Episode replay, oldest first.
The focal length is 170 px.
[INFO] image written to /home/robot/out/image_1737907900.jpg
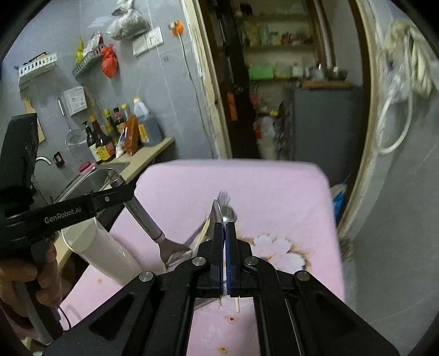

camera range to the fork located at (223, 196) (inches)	14.7
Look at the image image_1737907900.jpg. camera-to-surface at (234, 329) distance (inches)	6.2
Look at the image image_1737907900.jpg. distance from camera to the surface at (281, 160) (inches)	66.2
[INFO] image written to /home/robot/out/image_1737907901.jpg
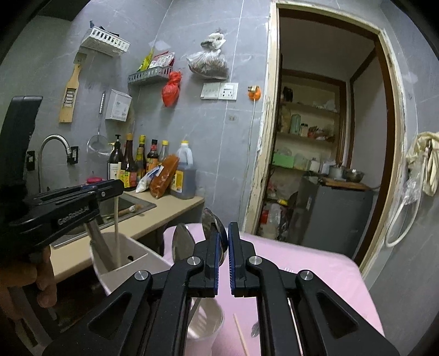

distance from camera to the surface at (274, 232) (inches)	62.6
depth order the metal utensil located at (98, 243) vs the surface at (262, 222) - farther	surface at (262, 222)
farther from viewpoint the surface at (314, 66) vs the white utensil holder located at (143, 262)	surface at (314, 66)
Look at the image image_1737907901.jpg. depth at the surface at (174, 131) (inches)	31.4
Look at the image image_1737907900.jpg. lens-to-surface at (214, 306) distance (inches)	7.5
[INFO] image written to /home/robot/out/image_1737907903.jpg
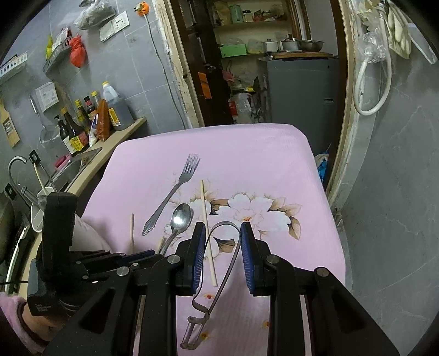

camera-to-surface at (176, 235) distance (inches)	9.0
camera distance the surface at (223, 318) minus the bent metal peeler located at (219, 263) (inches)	-1.9
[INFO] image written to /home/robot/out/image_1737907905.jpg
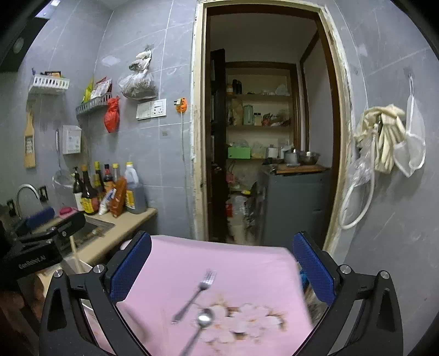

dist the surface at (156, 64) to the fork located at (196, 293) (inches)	37.8
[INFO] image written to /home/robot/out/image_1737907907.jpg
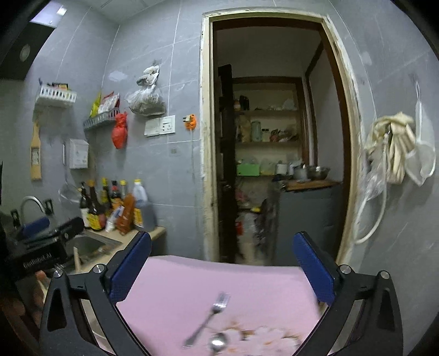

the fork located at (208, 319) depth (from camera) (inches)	11.3
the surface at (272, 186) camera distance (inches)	51.1
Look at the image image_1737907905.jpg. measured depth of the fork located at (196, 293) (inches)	13.4
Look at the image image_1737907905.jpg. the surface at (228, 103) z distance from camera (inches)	72.1
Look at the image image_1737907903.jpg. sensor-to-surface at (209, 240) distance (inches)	8.3
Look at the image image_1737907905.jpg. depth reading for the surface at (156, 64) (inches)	25.6
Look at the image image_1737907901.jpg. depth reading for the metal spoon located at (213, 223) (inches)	5.0
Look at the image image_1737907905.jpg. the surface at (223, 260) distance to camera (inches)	17.6
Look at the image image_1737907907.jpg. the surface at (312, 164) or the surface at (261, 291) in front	surface at (261, 291)
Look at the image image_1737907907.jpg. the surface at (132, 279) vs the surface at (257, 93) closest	surface at (132, 279)
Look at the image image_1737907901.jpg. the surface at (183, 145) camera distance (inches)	28.2
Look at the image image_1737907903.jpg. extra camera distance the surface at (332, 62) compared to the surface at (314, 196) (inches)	15.8
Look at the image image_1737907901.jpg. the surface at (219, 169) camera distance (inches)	29.6
